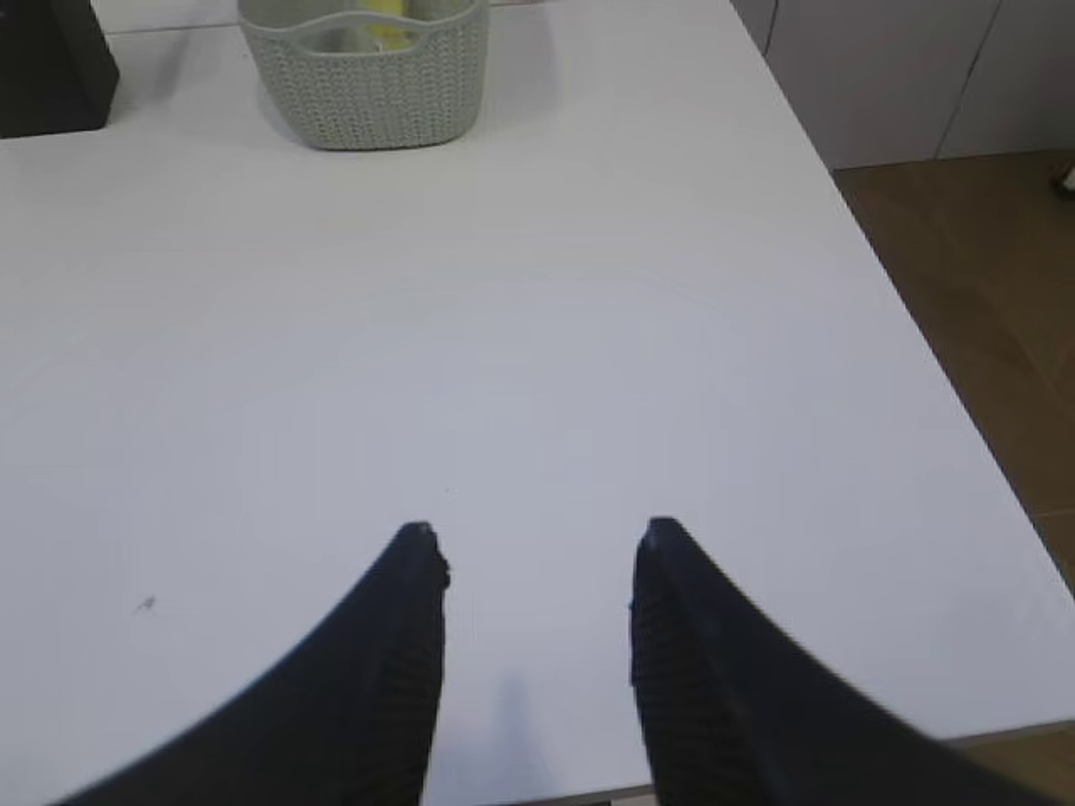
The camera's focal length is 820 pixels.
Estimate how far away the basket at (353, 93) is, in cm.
51.2
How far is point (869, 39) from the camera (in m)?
1.388
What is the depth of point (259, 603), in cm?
35.5
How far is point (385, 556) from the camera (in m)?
0.103
